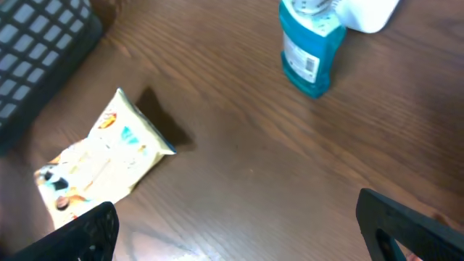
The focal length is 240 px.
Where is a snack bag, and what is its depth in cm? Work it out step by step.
Pixel: (90, 176)
Edge pixels: (48, 208), (147, 120)
Span in the image = √((147 - 48)² + (208 - 120)²) = 132 px
Actual span ≈ 18.9 cm
Depth = focal length × actual span / span in the image = 240 × 18.9 / 132 = 34.4 cm
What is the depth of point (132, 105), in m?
0.334
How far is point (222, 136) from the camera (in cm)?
33.6
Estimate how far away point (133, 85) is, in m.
0.395
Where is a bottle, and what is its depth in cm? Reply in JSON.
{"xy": [315, 31], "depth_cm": 20.0}
